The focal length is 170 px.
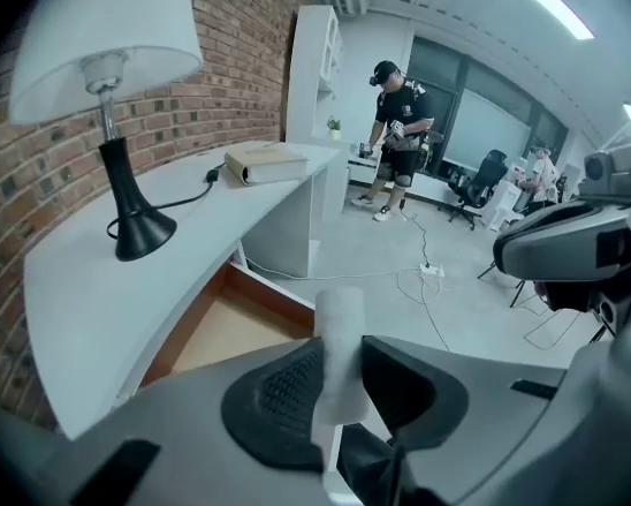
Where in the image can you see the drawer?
(226, 326)

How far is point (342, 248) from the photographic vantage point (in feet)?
4.623

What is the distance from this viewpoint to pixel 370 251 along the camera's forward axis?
4.608 feet

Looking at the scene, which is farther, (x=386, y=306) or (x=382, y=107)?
(x=382, y=107)

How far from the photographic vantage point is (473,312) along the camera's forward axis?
3.055ft

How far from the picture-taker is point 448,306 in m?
0.991

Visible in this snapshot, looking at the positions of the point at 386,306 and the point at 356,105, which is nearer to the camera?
the point at 386,306

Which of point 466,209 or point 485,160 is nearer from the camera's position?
point 485,160

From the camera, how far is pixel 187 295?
0.530 feet

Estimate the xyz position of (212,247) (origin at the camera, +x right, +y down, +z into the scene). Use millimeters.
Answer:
(-130, -7, 207)

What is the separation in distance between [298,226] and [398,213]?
1.679 meters

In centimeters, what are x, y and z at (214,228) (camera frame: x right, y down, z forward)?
(-14.5, -3.5, 23.6)

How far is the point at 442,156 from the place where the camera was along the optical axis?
2.331m

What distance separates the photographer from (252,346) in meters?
0.372

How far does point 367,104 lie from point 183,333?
9.672 ft

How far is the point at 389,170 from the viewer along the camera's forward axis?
1.637 metres

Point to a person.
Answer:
(395, 137)

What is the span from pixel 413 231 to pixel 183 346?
203.4 centimetres

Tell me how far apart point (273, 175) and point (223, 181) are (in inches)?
4.77
